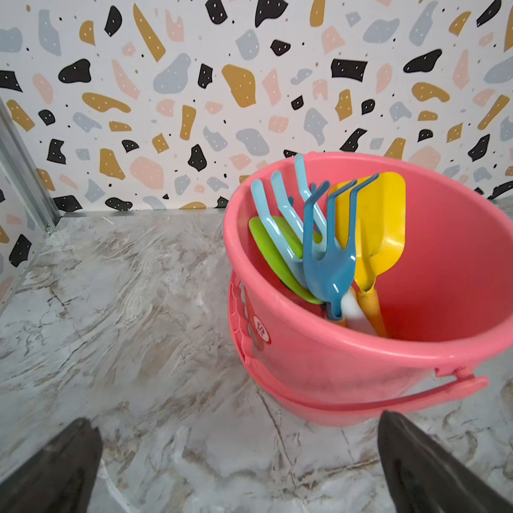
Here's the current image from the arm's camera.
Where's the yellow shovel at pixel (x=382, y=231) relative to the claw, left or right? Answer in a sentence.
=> To line up with the yellow shovel at pixel (x=382, y=231), the gripper must shift right.
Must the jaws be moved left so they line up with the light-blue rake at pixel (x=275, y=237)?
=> No
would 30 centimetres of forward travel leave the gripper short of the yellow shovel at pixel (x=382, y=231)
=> No
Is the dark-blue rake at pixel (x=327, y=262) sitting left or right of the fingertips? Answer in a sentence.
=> To center on the dark-blue rake at pixel (x=327, y=262), the arm must translate right.
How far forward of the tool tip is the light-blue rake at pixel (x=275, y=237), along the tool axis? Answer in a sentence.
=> The remaining forward travel before the fingers are even with the light-blue rake at pixel (x=275, y=237) is 157 millimetres.
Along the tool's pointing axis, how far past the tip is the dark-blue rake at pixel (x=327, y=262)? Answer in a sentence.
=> Along where the gripper points, the separation between its tips and the dark-blue rake at pixel (x=327, y=262) is 138 millimetres.
